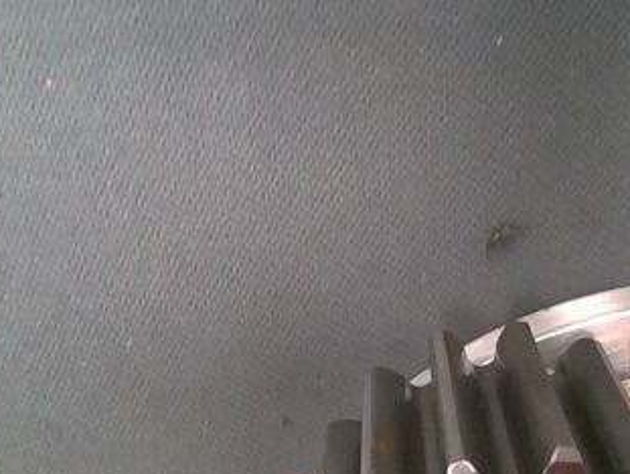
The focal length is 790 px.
### Seen from the camera, which is farther off, the surface at (3, 302) or the surface at (626, 31)?
surface at (3, 302)

### Checking: how far is the surface at (351, 53) from my camera right now, in cm? Leave out the unit.
10.4

### I'd like the distance from the camera to the surface at (493, 55). Give it in cm. Leave out the unit.
10.2

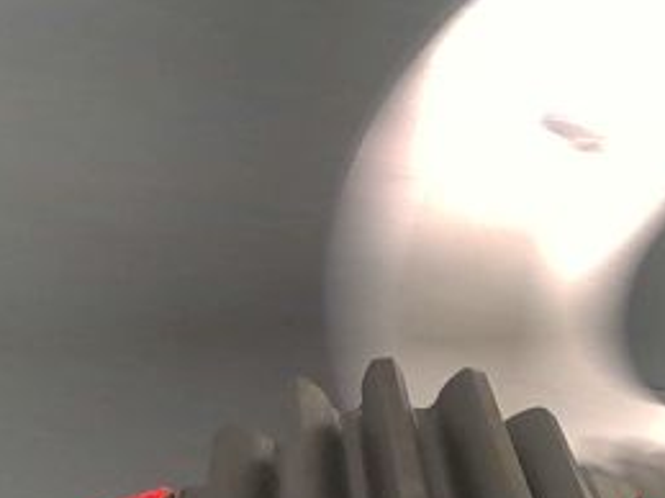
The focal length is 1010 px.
### Checking: how far is the surface at (70, 429) from my camera right now, in cm? Leave out the unit.
19.1

### I'd like the distance from the camera to the surface at (620, 245). Give it in cm. Leave out the unit.
18.5

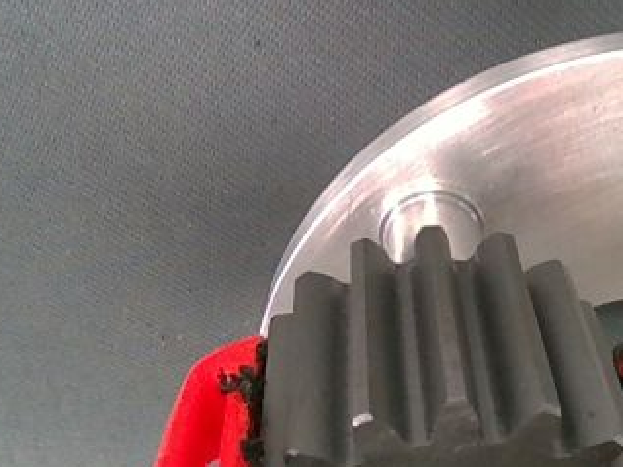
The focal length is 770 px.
### Checking: how far is the surface at (135, 180) from my camera right now, in cm? Leave out the unit.
13.2

### I'd like the distance from the camera to the small fine-toothed steel gear @ (440, 438). Give it in cm. Leave out the unit.
7.3

